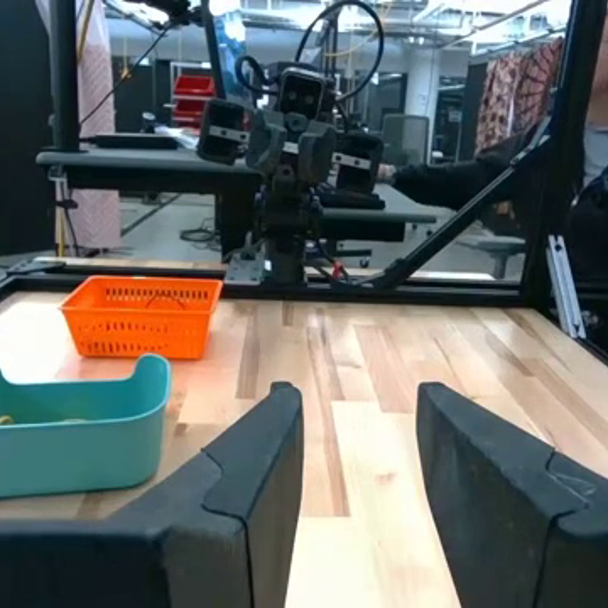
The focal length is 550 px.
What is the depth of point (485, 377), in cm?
56.5
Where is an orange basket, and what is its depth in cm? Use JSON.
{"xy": [135, 314], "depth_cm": 53.7}
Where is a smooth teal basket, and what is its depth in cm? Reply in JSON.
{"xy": [76, 445], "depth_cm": 33.3}
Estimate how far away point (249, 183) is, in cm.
104.4
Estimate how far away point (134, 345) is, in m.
0.551
